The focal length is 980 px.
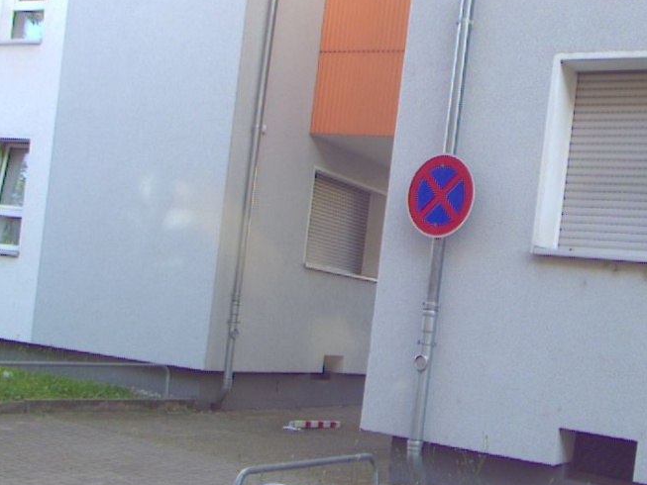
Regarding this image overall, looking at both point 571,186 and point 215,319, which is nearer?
point 571,186

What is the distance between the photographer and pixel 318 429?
1175 cm

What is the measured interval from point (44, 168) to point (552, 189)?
8.71 metres

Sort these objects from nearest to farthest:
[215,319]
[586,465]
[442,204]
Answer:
[586,465], [442,204], [215,319]

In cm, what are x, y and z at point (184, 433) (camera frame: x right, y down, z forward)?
(-143, 193, 1036)

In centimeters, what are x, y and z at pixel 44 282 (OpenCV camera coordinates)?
(-366, 55, 1363)

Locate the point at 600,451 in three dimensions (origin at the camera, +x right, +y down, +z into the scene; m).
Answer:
(1.96, 1.41, 6.63)

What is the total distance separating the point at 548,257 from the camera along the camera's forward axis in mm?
6766

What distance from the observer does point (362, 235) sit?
15.6 meters

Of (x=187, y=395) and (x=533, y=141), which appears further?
(x=187, y=395)

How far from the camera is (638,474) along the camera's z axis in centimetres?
614

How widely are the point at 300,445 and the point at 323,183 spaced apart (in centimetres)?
521

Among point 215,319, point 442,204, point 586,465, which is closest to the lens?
point 586,465

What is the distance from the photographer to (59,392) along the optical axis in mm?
11162

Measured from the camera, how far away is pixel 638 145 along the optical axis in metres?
6.80

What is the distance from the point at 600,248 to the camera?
681 cm

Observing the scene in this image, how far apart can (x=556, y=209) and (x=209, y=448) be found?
4.24m

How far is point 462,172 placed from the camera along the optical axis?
7060 mm

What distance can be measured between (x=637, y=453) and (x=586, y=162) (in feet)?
6.74

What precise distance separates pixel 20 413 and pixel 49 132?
468 centimetres

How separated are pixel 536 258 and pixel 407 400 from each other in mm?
1450

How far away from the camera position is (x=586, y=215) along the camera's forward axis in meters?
6.96
